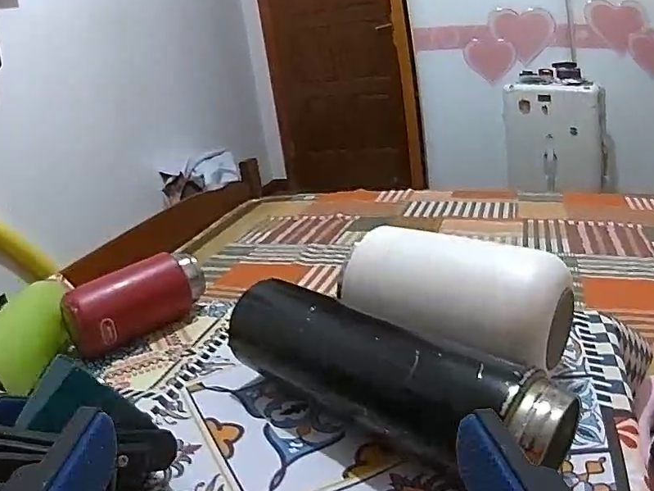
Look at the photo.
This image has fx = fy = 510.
[request] For my lab report, what is the width of the red bottle near column 136, row 300? Report lengths in cm.
[reply] Approximately 5.9cm
[request] What is the depth value of the patterned cloth near column 646, row 263? Report lengths in cm.
[reply] Approximately 77.2cm
